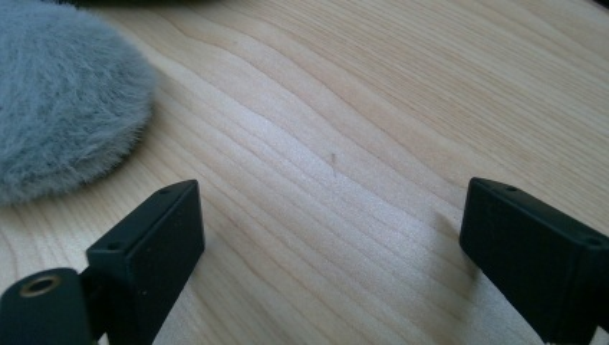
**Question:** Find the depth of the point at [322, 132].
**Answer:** Approximately 122 mm

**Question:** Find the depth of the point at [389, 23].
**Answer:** Approximately 154 mm

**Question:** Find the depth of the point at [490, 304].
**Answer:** Approximately 92 mm

